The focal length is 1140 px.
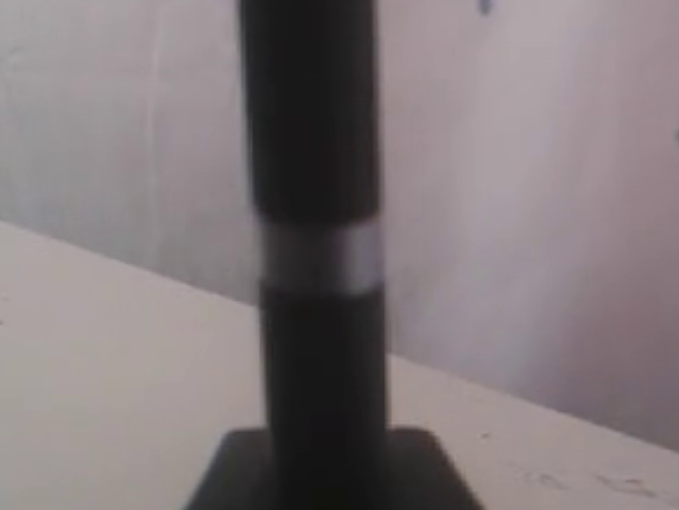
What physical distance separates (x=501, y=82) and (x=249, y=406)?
19.5cm

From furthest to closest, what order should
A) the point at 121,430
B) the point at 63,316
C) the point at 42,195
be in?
the point at 42,195
the point at 63,316
the point at 121,430

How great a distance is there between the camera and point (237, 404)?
516 millimetres

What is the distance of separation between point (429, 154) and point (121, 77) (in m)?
0.268

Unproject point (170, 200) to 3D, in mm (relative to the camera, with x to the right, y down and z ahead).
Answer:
(-117, -38, 782)

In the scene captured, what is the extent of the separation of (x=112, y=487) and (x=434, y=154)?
0.786 ft

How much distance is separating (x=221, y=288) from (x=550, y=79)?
1.071ft

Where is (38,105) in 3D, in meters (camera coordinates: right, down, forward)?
(-0.228, -0.113, 0.857)

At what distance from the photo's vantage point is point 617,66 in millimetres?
498

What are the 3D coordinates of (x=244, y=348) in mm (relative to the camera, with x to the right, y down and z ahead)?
(-47, 46, 560)

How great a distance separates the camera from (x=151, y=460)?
0.484 meters

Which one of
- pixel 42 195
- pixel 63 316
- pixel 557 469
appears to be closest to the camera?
pixel 557 469

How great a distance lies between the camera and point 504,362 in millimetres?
609

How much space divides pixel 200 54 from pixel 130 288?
0.160 metres

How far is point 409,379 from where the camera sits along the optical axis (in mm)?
519

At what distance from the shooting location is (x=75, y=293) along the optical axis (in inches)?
24.91

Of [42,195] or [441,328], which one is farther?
[42,195]

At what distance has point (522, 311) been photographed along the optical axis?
23.13 inches

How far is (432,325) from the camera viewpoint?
2.091 feet

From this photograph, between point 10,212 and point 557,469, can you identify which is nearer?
point 557,469

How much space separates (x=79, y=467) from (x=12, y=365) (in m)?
0.106

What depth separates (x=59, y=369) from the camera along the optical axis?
0.559m
